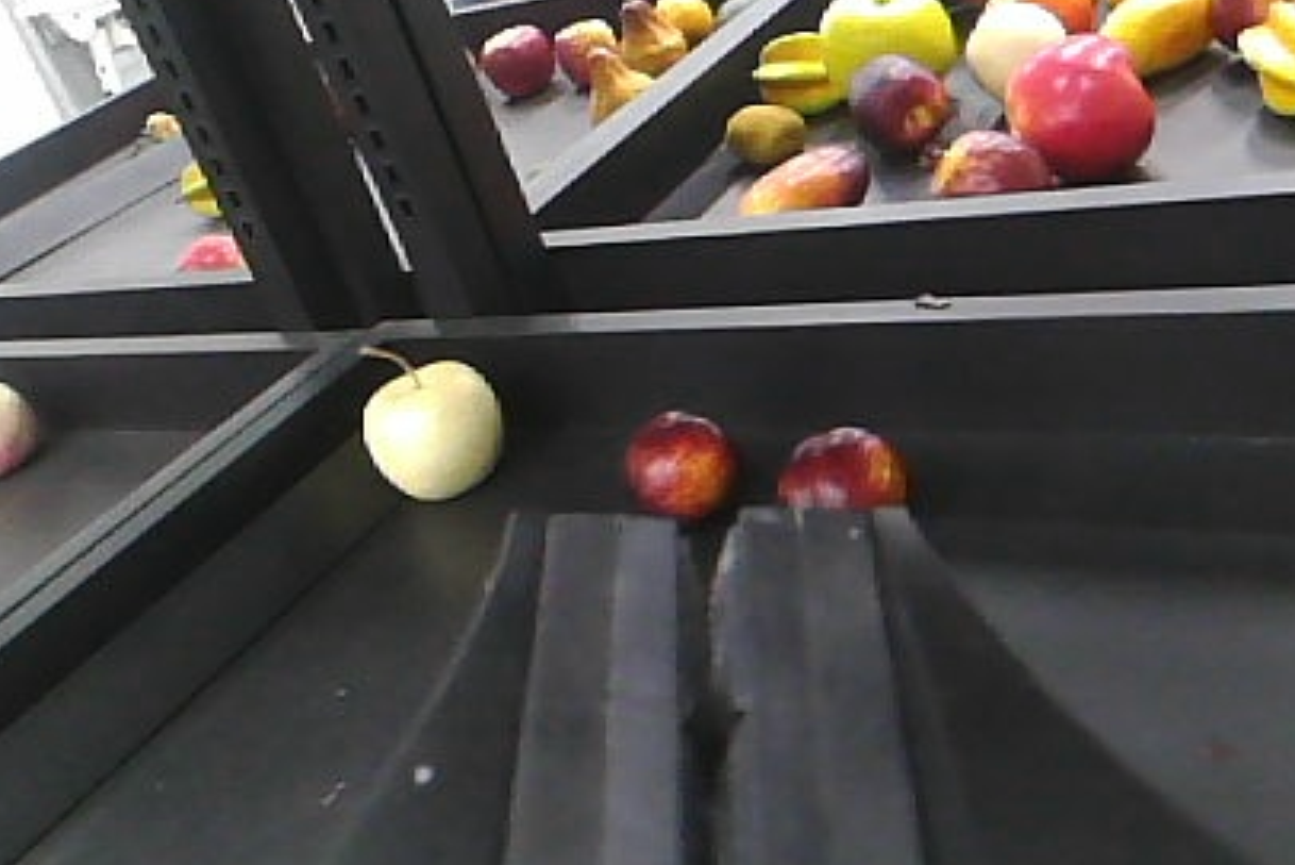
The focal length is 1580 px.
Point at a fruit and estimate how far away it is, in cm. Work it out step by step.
Location: (435, 416)
Endpoints: (362, 422), (502, 422)
Size in the image = 502 - 362 = 140 px
Real size ~ 8.3 cm
Depth = focal length * real size / size in the image = 1580 * 8.3 / 140 = 93.7 cm
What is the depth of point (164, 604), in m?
0.85
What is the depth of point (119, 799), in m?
0.77
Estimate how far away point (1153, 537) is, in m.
0.71
